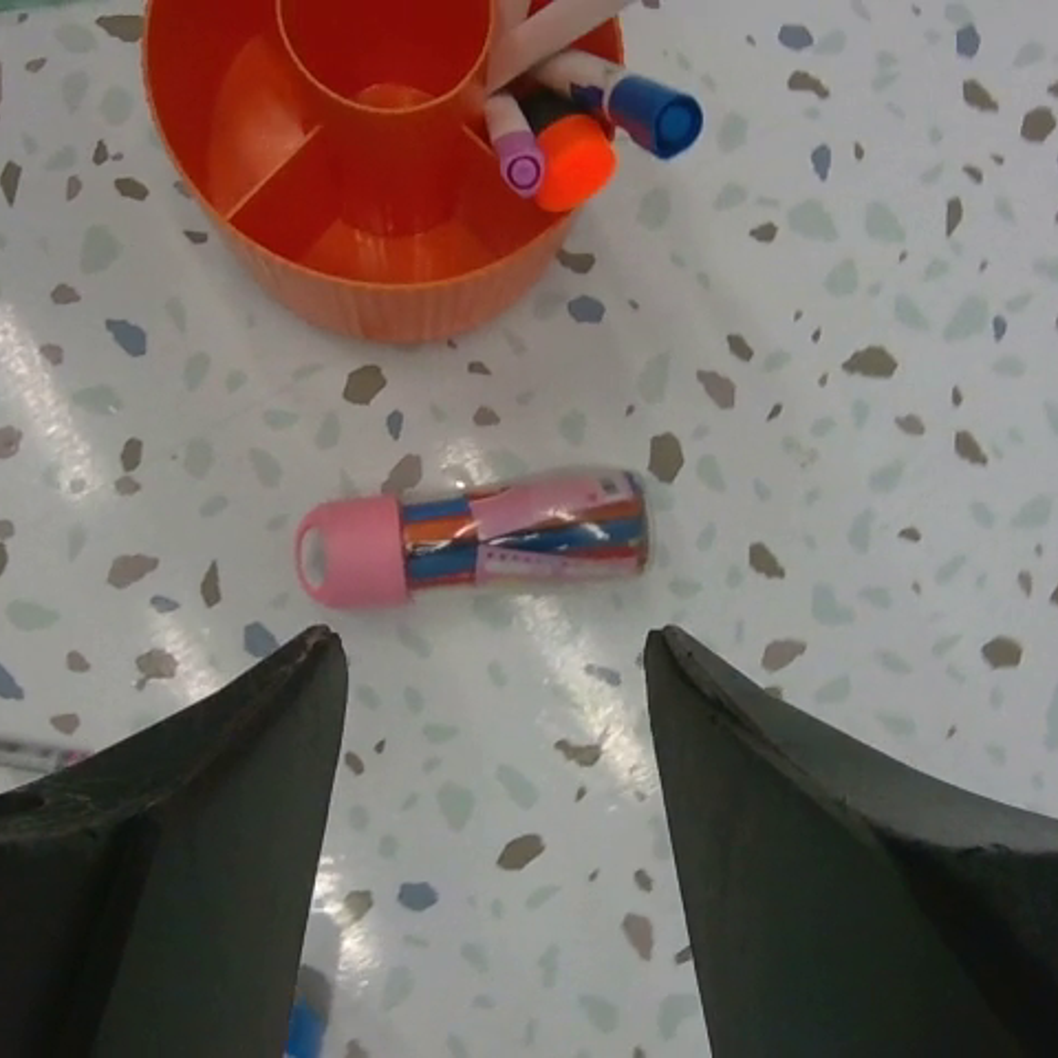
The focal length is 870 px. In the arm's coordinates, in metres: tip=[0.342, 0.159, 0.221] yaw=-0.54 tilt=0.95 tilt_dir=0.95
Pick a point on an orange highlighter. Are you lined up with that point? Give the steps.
Orange highlighter: pixel (574, 142)
Spot straight below the gripper: (438, 622)
Error right in the picture ≈ 0.035 m
Error up in the picture ≈ 0.144 m
Picture right, in the arm's axes = (cos(yaw), sin(yaw)) = (cos(-0.54), sin(-0.54)) = (0.858, -0.514)
Picture up, in the arm's axes = (-sin(yaw), cos(yaw)) = (0.514, 0.858)
Move = error right · picture right + error up · picture up = 0.035 · (0.858, -0.514) + 0.144 · (0.514, 0.858) = (0.104, 0.106) m
Goal = tip + move = (0.342, 0.159) + (0.104, 0.106) = (0.446, 0.265) m
Length of the move = √(0.104² + 0.106²) = 0.148 m
Lined up (within 0.02 m)? 0.148 ≥ 0.02, so no
